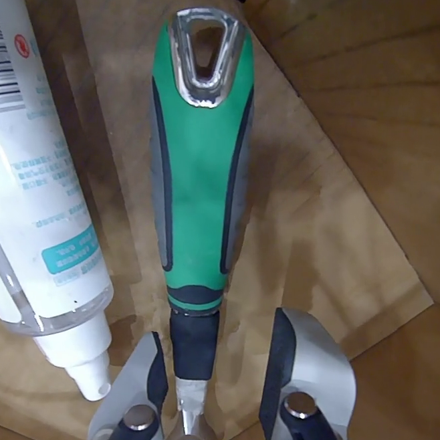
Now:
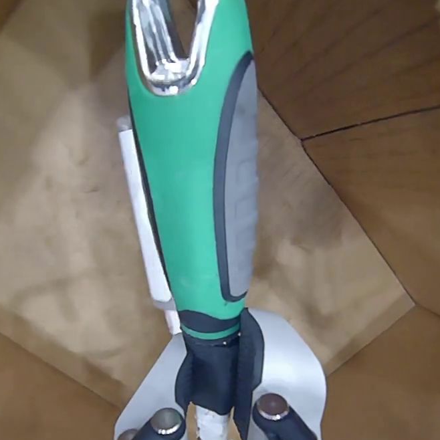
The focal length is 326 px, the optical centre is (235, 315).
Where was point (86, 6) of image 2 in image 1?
out of view
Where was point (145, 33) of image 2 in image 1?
moved
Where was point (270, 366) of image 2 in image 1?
moved
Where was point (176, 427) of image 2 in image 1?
on the gripper
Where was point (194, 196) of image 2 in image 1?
moved
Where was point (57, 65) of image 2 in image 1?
out of view
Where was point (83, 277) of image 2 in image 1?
out of view
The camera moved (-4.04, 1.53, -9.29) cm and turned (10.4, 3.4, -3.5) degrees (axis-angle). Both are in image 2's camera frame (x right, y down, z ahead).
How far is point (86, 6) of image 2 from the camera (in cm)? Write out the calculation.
In image 1: out of view, so can't triangulate
Depth ≈ 15.1 cm
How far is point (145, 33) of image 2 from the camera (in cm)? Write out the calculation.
In image 1: it moved, so can't triangulate
Depth ≈ 5.9 cm
